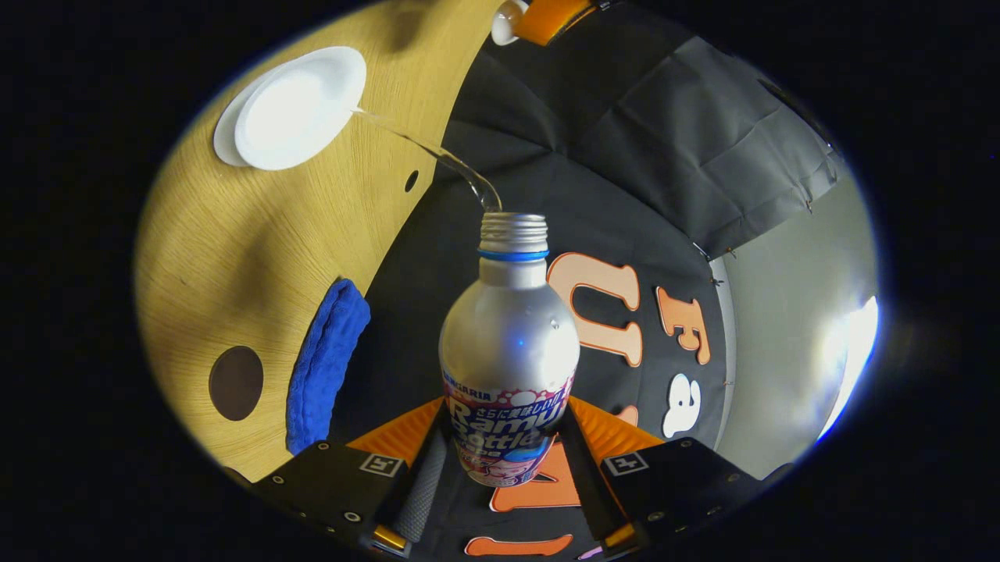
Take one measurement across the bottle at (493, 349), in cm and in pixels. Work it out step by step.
Actual size ≈ 5.6 cm
Endpoints: (439, 349), (579, 349)
Apparent size = 579 - 439 = 140 px
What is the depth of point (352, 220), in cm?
30.4
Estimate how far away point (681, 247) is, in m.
0.827
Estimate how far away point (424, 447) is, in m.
0.081
